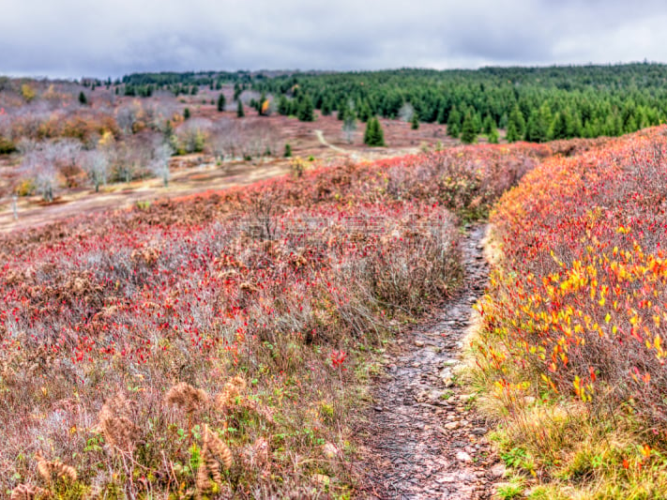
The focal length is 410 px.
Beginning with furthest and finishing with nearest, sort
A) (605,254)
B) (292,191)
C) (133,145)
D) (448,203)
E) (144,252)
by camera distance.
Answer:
(133,145) > (292,191) > (448,203) > (144,252) > (605,254)

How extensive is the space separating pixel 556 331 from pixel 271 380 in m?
2.87

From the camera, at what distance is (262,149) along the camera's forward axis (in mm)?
74356

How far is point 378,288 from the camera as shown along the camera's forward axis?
6576mm

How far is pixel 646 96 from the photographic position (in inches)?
3092

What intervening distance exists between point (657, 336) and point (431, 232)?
5.43 metres

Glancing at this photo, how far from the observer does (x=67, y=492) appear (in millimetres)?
2815

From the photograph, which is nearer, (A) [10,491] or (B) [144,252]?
(A) [10,491]

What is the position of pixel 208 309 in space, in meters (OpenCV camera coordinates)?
(-1.80, 0.85, 5.93)

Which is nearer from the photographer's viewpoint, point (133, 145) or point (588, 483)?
point (588, 483)

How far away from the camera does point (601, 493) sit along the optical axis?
2602mm

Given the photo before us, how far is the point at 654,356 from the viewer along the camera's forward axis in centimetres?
307

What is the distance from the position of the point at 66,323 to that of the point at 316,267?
4381 mm

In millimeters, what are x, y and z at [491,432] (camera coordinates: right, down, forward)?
(1406, 1631, 3661)

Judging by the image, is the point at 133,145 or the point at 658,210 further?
the point at 133,145

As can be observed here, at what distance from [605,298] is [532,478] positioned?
1.79 m

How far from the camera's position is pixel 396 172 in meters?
14.1

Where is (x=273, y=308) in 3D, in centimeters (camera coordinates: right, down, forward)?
(-84, 82, 578)

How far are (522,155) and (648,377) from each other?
59.3 ft

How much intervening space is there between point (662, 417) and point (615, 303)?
953mm

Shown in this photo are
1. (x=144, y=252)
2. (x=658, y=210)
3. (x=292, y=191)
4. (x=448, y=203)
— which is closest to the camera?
(x=658, y=210)

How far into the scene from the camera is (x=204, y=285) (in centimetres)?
680

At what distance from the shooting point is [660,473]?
8.36 ft
